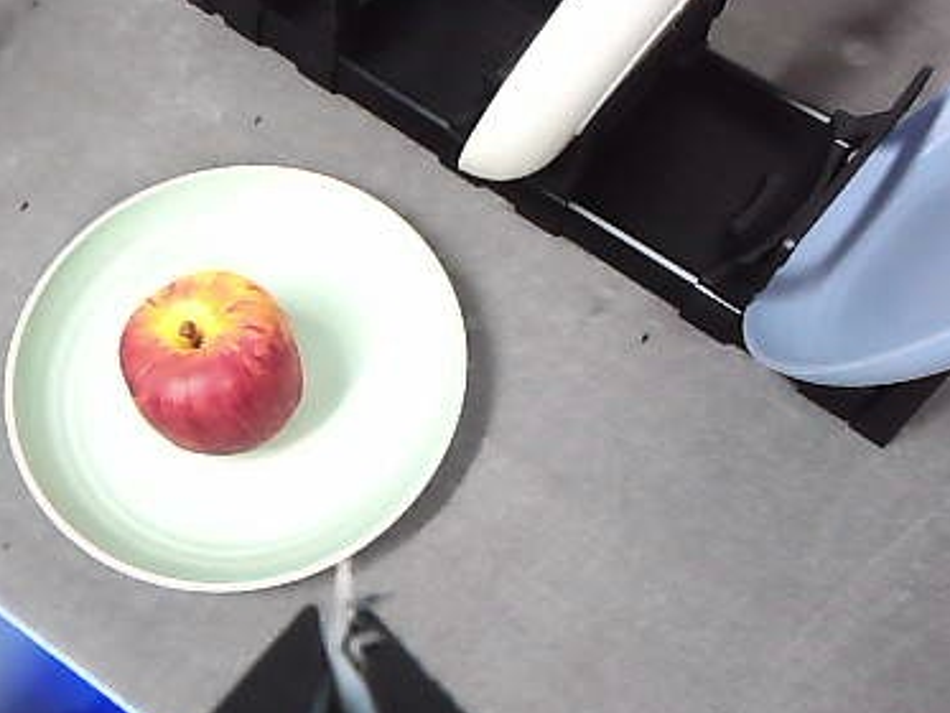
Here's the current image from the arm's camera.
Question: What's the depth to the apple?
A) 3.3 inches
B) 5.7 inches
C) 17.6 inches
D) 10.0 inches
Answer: C

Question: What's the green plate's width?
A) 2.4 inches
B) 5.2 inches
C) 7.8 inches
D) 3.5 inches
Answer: C

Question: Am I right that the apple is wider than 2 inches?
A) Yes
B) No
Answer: A

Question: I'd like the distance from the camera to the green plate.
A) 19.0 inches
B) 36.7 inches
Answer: A

